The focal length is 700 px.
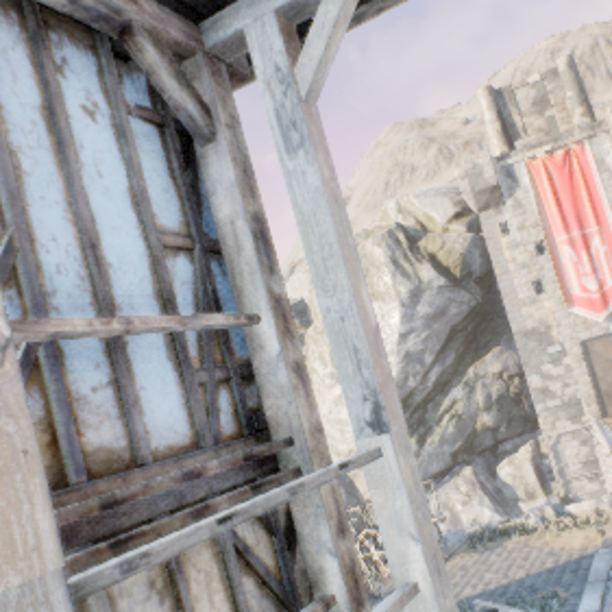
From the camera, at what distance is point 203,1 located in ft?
15.8

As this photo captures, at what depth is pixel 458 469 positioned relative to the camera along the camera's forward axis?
35686 mm

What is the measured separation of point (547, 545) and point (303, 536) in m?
11.9

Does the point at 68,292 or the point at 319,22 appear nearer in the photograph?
the point at 68,292

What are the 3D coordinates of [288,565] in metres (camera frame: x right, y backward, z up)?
(-0.09, -4.54, -1.72)

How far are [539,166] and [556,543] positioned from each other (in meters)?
24.4

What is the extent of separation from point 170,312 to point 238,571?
63.4 inches

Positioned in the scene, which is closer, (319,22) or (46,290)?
(46,290)

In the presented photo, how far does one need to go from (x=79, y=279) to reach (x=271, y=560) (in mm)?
2115

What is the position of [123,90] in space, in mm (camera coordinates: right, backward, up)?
(-1148, -4743, 1376)

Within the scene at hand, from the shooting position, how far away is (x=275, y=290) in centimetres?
482

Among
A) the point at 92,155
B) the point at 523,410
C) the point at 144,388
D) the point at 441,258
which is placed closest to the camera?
the point at 144,388

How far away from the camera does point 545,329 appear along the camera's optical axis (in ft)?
112

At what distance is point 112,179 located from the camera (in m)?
4.37

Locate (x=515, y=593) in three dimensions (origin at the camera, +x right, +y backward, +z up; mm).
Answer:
(3844, -12105, -5263)

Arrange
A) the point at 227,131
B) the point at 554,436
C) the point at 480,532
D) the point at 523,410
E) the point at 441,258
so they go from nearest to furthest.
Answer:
the point at 227,131 < the point at 480,532 < the point at 554,436 < the point at 523,410 < the point at 441,258

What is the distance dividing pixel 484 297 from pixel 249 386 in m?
34.3

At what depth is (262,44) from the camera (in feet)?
15.6

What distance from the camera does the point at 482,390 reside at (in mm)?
36076

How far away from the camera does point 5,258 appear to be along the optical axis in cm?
350

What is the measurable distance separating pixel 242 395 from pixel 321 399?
35253mm

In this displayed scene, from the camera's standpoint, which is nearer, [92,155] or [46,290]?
[46,290]

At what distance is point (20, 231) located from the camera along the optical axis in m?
3.62
